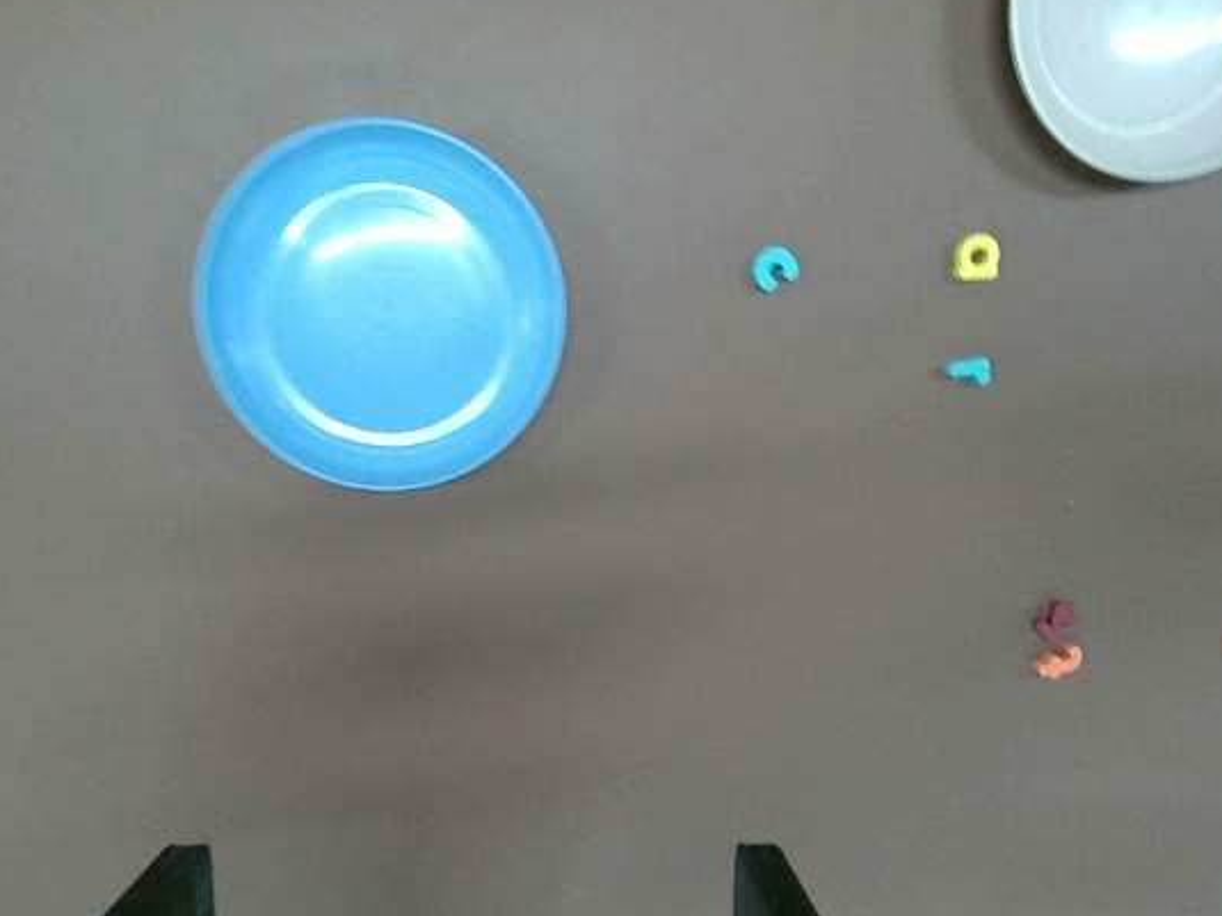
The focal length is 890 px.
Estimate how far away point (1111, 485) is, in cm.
57.2
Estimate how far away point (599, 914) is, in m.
0.617
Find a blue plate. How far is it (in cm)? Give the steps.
Pixel: (382, 307)
Edge pixels: (195, 304), (565, 304)
Size in the image = 565 − 195 = 370 px
Real size ≈ 19.9 cm
Distance from the camera = focal length × real size ÷ size in the image = 890 × 19.9 ÷ 370 = 47.9 cm
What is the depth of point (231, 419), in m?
0.509
